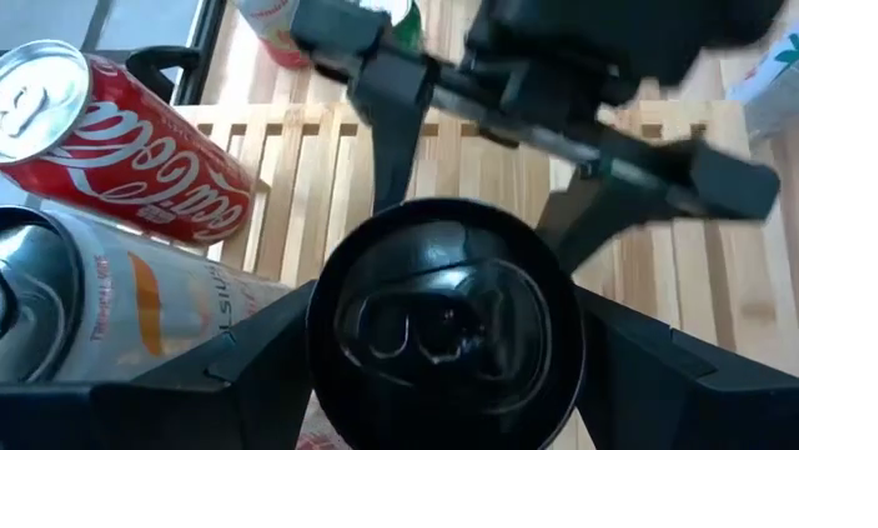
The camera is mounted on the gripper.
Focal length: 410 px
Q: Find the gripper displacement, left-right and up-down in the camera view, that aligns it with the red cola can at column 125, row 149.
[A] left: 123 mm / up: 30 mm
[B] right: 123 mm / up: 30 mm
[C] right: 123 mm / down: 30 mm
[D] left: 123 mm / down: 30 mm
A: [A] left: 123 mm / up: 30 mm
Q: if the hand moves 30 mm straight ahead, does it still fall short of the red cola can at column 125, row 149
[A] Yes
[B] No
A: [A] Yes
